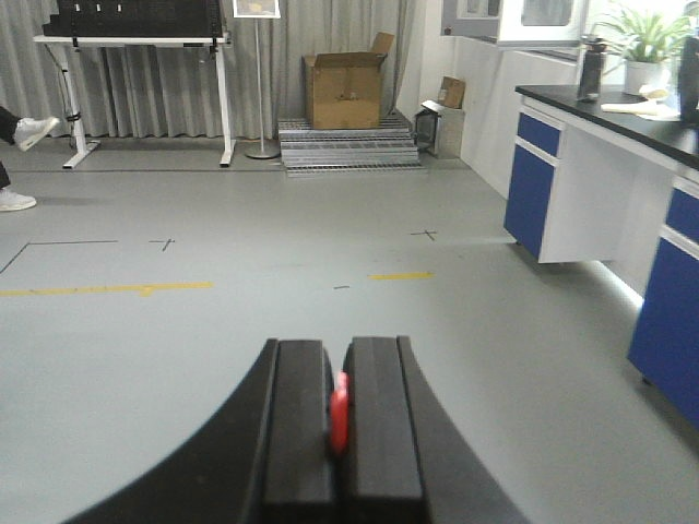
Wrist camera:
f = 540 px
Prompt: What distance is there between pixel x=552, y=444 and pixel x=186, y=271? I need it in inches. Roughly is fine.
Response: 61in.

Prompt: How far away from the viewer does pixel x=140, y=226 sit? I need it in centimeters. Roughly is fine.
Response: 274cm.

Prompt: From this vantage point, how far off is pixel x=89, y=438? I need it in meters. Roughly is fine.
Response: 1.45m.

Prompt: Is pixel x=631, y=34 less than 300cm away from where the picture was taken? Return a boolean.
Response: True

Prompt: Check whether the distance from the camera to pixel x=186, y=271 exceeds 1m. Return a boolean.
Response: True

